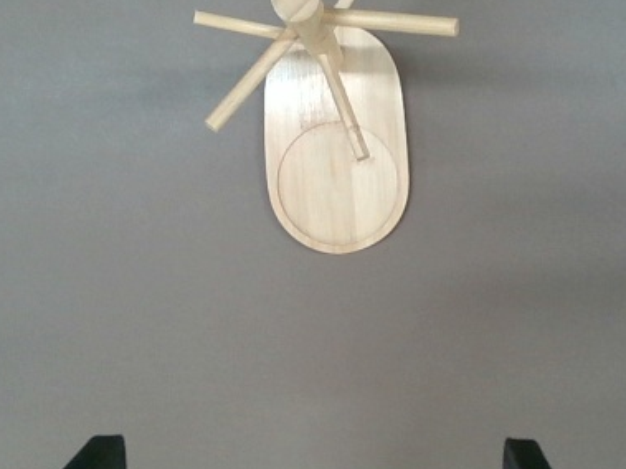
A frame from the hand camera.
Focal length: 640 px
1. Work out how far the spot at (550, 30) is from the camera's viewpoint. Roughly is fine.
592 mm
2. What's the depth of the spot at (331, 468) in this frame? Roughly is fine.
686 mm
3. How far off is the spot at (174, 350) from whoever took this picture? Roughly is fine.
680 mm
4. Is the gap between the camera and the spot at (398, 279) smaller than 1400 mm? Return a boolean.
true
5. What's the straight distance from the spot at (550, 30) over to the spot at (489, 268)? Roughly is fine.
236 mm
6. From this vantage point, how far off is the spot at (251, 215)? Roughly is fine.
648 mm
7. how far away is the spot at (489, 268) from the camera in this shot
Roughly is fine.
634 mm
